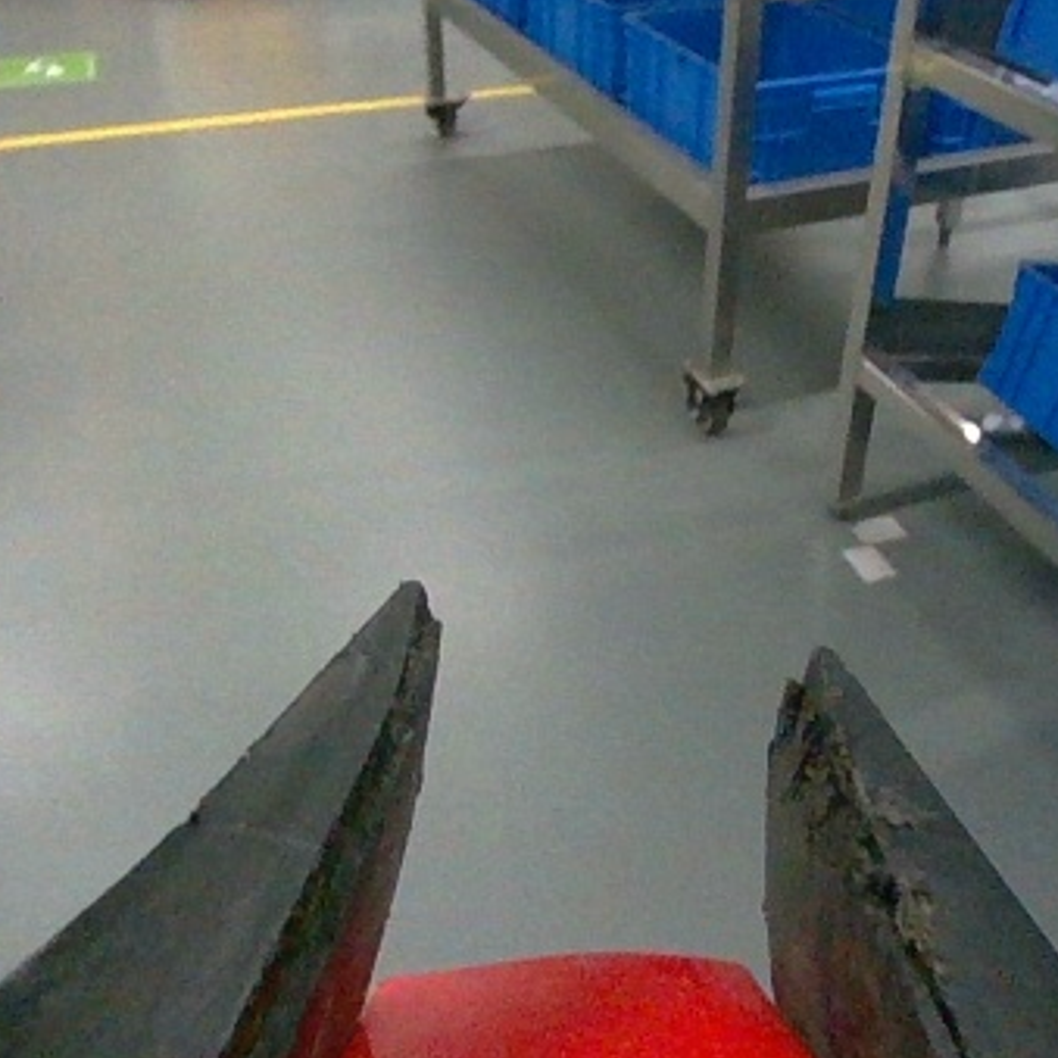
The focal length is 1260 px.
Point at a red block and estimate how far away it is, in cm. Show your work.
Pixel: (547, 1040)
Opposite edges: (357, 1036), (794, 1036)
Span in pixels = 794 - 357 = 437 px
Real span ≈ 2.7 cm
Depth = focal length × real span / span in pixels = 1260 × 2.7 / 437 = 7.8 cm
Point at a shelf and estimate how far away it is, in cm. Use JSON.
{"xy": [731, 92], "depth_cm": 164.7}
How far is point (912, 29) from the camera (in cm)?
139.1
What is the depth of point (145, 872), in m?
0.069
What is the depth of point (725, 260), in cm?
177.9
